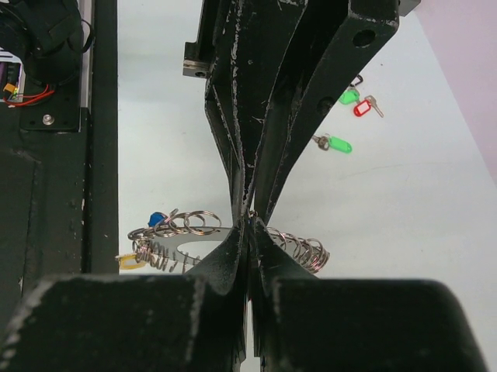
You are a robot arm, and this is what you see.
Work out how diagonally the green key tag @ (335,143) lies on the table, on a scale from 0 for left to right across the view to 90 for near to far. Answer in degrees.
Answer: 15
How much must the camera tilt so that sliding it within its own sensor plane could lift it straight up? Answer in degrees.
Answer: 64
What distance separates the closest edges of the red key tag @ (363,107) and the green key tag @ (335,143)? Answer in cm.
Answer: 7.4
